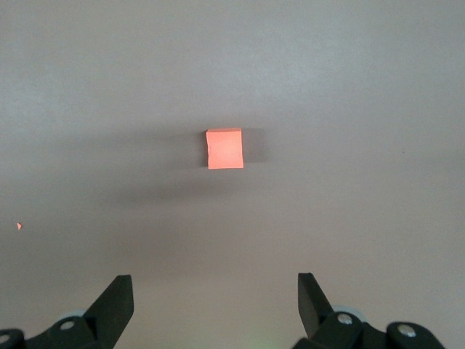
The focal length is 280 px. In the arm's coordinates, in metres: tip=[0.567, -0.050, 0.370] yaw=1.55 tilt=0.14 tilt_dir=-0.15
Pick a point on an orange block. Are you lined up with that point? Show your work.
Orange block: at (223, 141)
Where the gripper would land: (229, 161)
Gap right in the picture ≈ -0.010 m
Gap up in the picture ≈ 0.035 m
Picture right, in the arm's axes = (cos(yaw), sin(yaw)) = (cos(1.55), sin(1.55)) = (0.021, 1.000)
Picture up, in the arm's axes = (-sin(yaw), cos(yaw)) = (-1.000, 0.021)
Move = gap right × picture right + gap up × picture up = -0.010 × (0.021, 1.000) + 0.035 × (-1.000, 0.021) = (-0.035, -0.009) m
Goal = tip + move = (0.567, -0.050) + (-0.035, -0.009) = (0.532, -0.059) m
Distance to move = √((-0.035)² + (-0.009)²) = 0.036 m
Lined up (within 0.02 m)? 0.036 ≥ 0.02, so no
